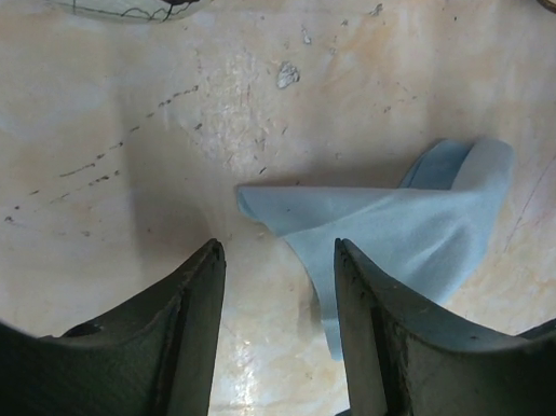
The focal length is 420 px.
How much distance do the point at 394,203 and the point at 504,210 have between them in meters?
0.10

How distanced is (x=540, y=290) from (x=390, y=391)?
9.69 inches

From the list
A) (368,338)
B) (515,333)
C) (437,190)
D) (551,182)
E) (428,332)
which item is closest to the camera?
(428,332)

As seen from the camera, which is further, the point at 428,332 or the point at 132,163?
the point at 132,163

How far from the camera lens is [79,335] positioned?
6.9 cm

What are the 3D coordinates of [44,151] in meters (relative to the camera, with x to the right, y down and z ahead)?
(-0.066, -0.016, 0.118)

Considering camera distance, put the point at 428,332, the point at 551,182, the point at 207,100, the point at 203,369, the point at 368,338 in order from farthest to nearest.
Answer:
the point at 551,182, the point at 207,100, the point at 203,369, the point at 368,338, the point at 428,332

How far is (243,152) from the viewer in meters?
0.15

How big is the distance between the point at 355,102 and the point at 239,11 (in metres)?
0.06

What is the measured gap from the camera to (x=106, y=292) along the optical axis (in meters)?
0.14

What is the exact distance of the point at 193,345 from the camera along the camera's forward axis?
0.330 ft

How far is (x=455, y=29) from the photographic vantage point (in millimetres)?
173

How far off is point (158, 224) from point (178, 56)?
54 mm

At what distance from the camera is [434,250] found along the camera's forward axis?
0.18 metres

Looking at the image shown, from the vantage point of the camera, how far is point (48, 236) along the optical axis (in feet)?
0.41

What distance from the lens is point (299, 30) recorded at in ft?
0.47

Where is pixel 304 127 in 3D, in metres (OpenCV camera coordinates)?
(0.010, -0.030, 0.154)

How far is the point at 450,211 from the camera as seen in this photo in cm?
17.5

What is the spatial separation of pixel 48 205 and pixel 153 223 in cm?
3.2

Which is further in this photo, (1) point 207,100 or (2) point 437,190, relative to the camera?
(2) point 437,190

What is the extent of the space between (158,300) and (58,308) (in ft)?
0.20

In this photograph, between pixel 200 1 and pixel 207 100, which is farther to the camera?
pixel 207 100

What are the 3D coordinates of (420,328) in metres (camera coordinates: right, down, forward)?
(0.025, 0.021, 0.074)
